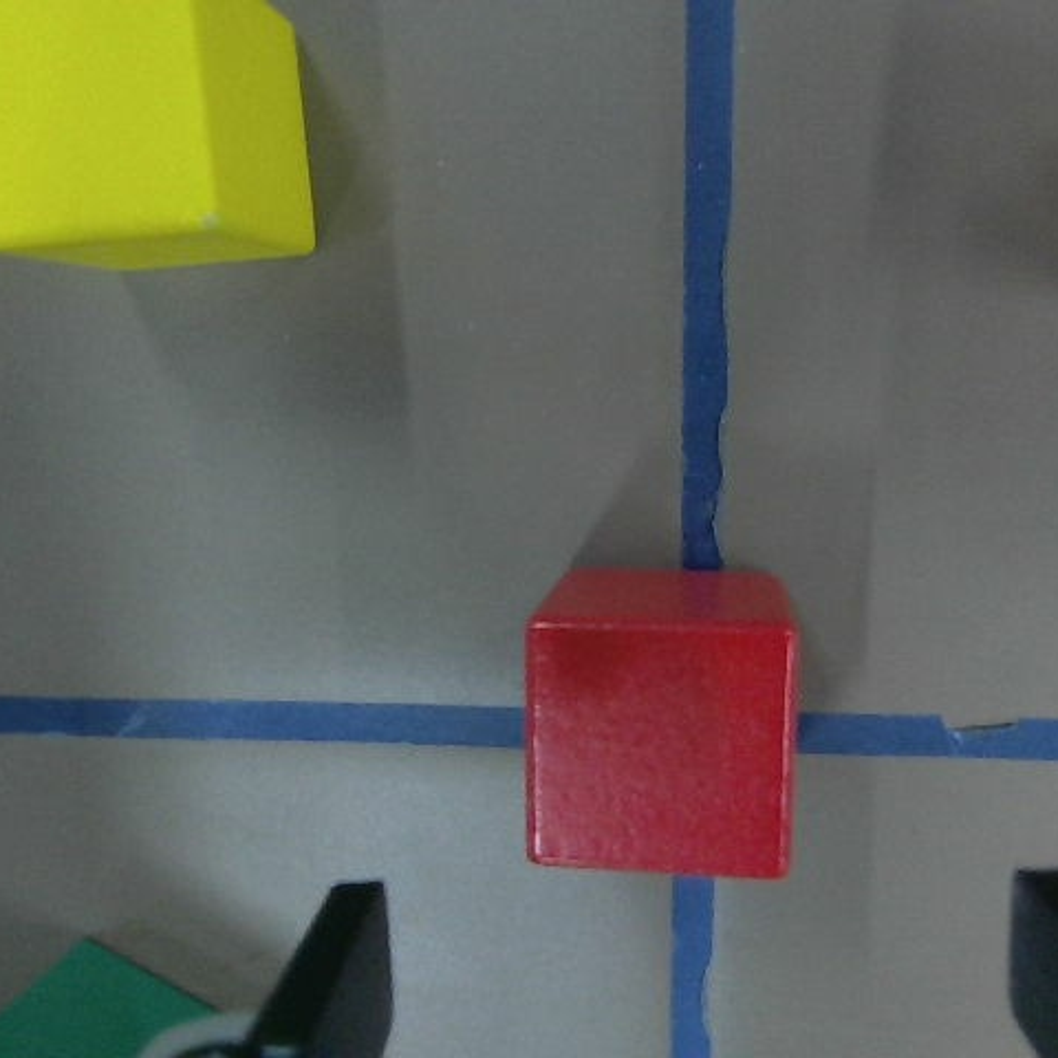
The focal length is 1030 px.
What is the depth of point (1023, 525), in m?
0.222
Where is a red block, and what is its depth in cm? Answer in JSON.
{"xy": [660, 671], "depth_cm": 18.6}
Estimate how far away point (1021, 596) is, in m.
0.225
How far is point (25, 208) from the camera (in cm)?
18.3
